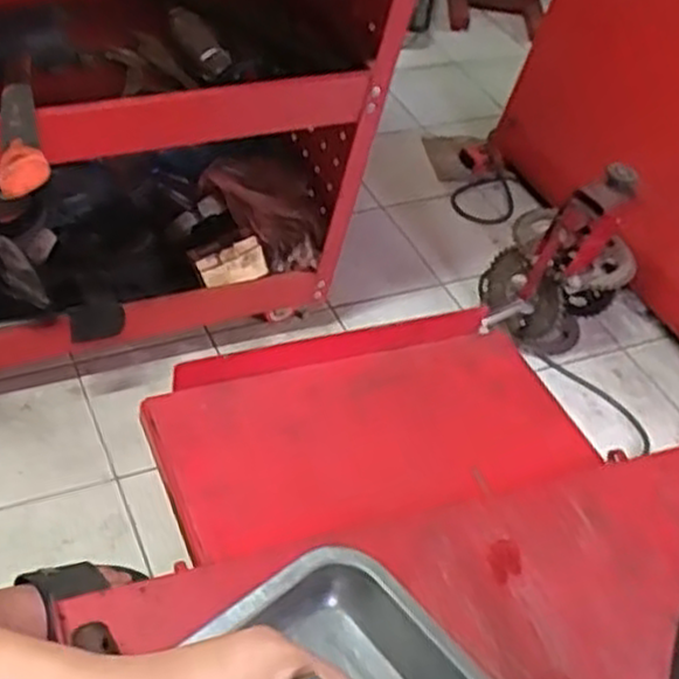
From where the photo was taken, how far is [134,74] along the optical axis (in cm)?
93.1

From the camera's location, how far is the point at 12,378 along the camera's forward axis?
103.0cm

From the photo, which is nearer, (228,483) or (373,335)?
(228,483)

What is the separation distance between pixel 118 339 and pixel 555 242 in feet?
1.927

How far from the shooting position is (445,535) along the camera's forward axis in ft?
2.109

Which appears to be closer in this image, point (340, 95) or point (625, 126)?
point (340, 95)

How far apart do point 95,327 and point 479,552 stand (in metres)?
0.555

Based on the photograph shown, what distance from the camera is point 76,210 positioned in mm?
1140

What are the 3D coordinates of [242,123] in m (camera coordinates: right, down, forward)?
(-0.110, -0.232, 0.894)

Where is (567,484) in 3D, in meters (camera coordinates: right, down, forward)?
(0.180, 0.120, 0.712)

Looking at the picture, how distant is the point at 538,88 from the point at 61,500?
1067mm

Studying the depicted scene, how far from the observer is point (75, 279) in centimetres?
105.2

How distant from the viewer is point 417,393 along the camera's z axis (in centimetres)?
74.9

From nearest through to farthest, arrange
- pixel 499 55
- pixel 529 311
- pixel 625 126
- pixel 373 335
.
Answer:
1. pixel 373 335
2. pixel 529 311
3. pixel 625 126
4. pixel 499 55

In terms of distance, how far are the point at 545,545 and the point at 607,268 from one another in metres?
0.636

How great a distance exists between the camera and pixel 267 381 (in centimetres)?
72.0

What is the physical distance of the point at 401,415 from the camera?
0.720 metres

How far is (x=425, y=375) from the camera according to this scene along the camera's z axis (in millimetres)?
769

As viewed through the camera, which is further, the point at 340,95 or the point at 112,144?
the point at 340,95

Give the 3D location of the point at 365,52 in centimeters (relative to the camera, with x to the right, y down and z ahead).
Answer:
(2.1, -31.8, 94.9)

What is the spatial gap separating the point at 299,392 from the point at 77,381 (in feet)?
1.499

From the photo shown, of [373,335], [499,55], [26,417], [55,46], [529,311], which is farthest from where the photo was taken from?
[499,55]

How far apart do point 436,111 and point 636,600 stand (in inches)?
49.66
